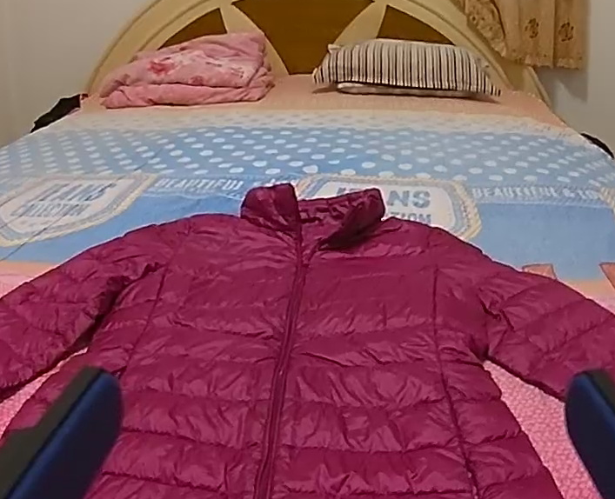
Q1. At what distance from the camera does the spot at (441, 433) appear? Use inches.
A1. 15.1

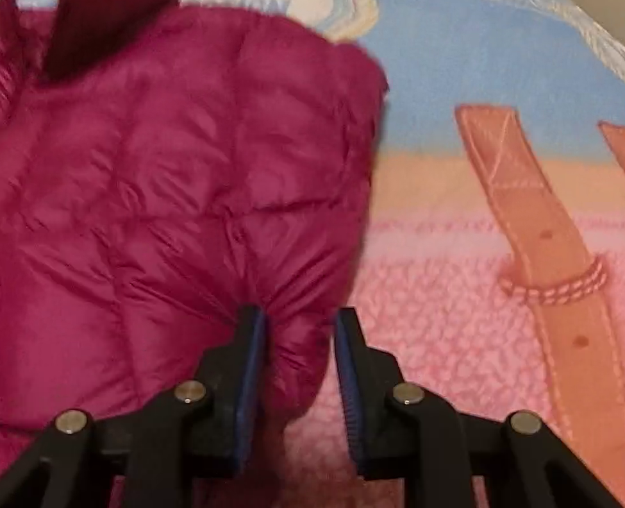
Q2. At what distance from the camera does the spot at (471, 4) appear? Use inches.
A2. 12.2

